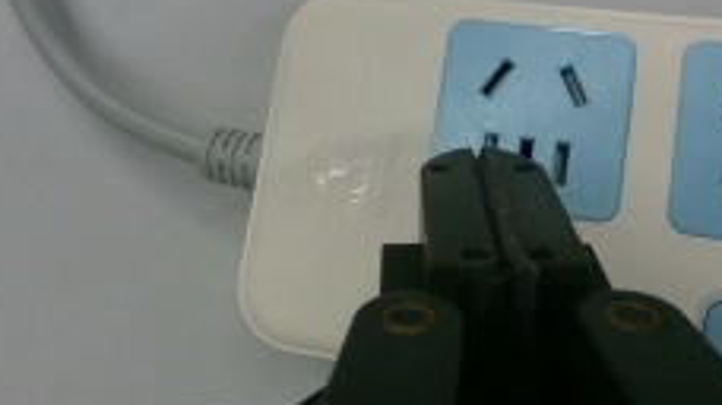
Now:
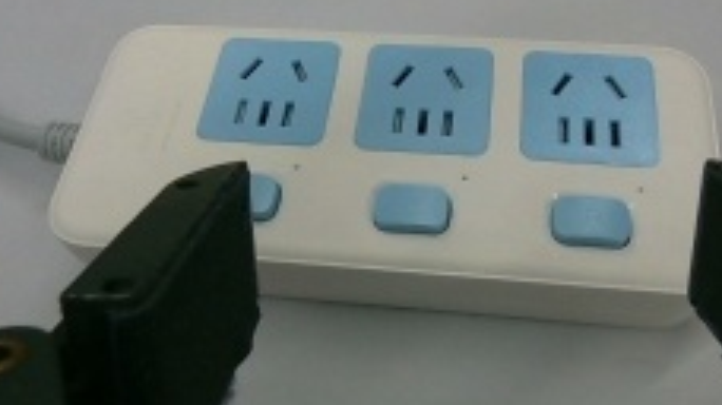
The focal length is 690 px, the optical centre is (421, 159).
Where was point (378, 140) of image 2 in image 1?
[706, 220]
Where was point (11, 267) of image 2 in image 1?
[185, 300]
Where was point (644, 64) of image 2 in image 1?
out of view
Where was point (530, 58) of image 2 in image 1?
out of view
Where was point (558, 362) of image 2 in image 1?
out of view
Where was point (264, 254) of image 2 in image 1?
hidden
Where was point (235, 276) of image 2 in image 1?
on the gripper
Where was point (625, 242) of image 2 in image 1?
out of view
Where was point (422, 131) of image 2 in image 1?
out of view
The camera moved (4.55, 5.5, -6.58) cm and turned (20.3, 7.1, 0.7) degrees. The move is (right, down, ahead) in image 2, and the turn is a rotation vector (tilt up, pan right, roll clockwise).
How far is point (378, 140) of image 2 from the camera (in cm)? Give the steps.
Match in image 1: (706, 220)
Lens distortion: small
With the camera's turn undone = (706, 220) rotated by (-20.3, -7.1, -0.7) degrees = (634, 474)
Parallax in y = 474 - 140 = 334 px
Pixels from centre = 474 - 159 = 315 px
Depth = (focal length * move down - pixels from centre * move ahead) / parallax = (690 * 5.5 - 315 * (-6.58)) / 334 = (3795 - (-2072.7)) / 334 = 5867.7 / 334 = 17.6 cm
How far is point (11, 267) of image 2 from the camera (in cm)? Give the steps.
Match in image 1: (185, 300)
Lens distortion: small
With the camera's turn undone = (185, 300) rotated by (-20.3, -7.1, -0.7) degrees = (40, 611)
Parallax in y = 611 - 267 = 344 px
Pixels from centre = 611 - 159 = 452 px
Depth = (focal length * move down - pixels from centre * move ahead) / parallax = (690 * 5.5 - 452 * (-6.58)) / 344 = (3795 - (-2974.16)) / 344 = 6769.16 / 344 = 19.7 cm
